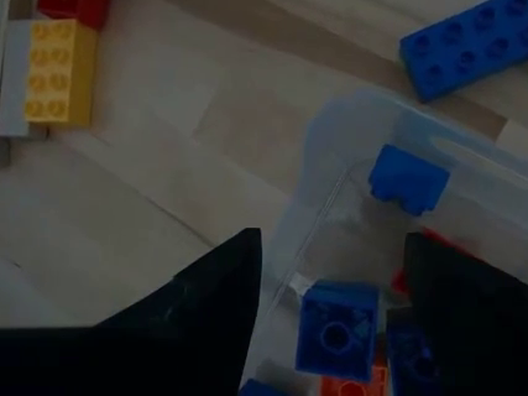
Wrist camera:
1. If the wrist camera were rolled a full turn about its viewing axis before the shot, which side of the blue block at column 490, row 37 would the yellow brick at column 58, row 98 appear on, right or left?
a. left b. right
a
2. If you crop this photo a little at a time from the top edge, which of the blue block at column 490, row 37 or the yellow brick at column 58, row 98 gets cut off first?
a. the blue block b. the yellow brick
a
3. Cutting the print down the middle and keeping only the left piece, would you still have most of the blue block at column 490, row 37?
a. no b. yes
a
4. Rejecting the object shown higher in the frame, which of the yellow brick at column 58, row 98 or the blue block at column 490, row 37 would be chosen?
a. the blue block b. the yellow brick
b
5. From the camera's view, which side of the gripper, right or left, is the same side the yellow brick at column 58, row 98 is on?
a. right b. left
b
